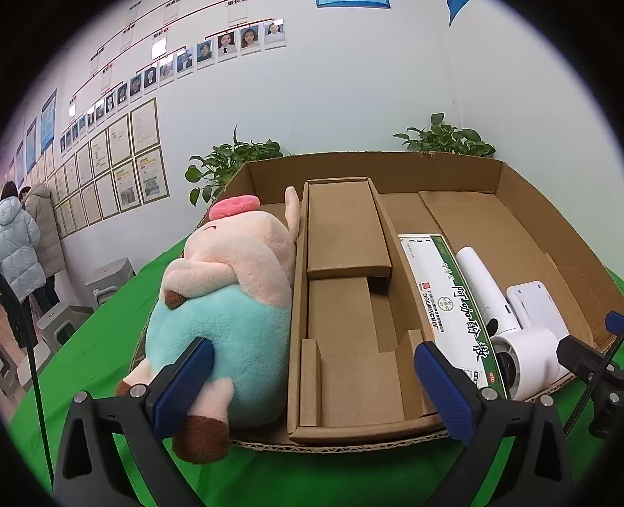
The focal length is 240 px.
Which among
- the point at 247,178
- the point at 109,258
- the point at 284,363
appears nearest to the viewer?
the point at 284,363

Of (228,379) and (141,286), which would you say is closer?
(228,379)

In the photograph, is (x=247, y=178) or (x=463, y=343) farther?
(x=247, y=178)

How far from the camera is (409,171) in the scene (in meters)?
0.345

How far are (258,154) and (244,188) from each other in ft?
2.385

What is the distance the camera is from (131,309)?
0.927 ft

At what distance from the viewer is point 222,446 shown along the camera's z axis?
0.076 metres

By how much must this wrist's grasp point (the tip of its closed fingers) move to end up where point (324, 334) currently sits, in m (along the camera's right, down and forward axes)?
(0.008, 0.014, 0.035)

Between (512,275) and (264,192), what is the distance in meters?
0.384

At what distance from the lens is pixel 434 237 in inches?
8.89

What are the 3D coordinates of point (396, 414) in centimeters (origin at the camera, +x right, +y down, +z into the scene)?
(4.7, 8.4, 10.9)

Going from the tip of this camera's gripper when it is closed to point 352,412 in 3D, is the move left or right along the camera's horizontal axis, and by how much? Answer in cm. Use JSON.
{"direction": "right", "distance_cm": 2.2}

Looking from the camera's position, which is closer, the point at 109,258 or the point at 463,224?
the point at 463,224

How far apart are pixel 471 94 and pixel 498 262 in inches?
42.53

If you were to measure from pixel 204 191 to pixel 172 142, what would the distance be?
566 mm

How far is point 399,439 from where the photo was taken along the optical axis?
9.8 cm

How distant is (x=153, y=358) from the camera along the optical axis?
100mm

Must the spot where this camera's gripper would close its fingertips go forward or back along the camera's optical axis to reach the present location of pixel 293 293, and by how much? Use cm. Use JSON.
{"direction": "forward", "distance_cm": 3.1}

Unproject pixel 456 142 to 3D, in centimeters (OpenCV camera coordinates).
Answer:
(61.2, -52.7, 78.5)

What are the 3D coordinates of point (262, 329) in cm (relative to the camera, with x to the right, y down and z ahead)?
(-2.6, 3.3, 11.9)

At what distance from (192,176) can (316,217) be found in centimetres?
80.6

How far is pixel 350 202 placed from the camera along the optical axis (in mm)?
251

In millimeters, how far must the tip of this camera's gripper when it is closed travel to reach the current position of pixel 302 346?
13

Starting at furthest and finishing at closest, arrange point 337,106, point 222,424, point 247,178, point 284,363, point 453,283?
point 337,106 > point 247,178 > point 453,283 > point 284,363 > point 222,424

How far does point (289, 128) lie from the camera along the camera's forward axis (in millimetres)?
1068

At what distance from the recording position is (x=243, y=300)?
4.88 inches

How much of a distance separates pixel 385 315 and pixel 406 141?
1.131 meters
